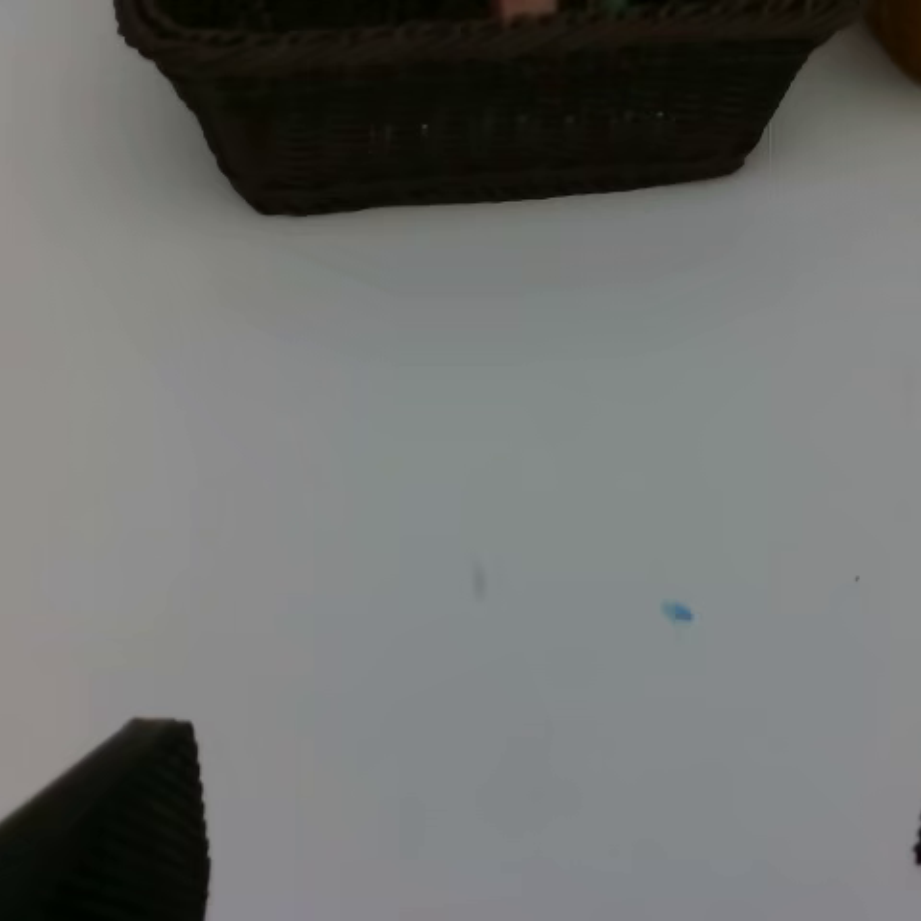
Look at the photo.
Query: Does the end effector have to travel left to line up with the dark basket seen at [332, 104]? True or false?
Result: True
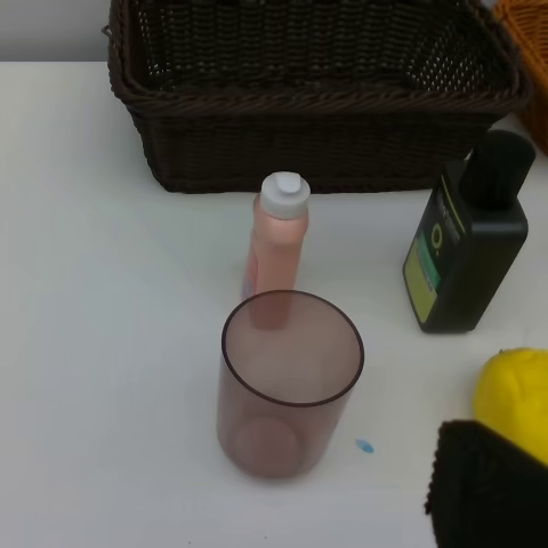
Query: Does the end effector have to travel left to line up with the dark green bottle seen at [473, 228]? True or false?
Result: False
